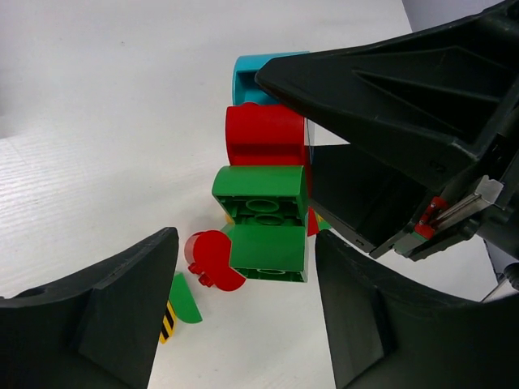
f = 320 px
the green brick located at 256,194 distance from fingertips: 4.5 centimetres
